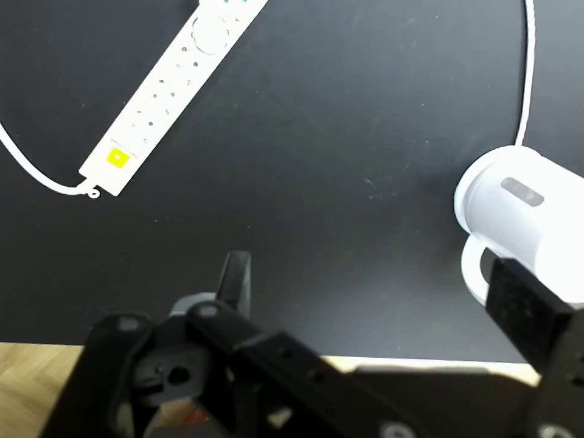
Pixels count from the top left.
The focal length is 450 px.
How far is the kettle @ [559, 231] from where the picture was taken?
0.452 meters
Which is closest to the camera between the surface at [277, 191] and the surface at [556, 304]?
the surface at [556, 304]
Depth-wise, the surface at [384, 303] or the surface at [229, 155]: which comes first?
the surface at [229, 155]
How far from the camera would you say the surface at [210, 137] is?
0.535 meters
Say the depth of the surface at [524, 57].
0.549 meters
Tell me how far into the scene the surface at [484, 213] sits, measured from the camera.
0.549 meters
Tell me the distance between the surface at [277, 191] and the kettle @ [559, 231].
0.317 meters
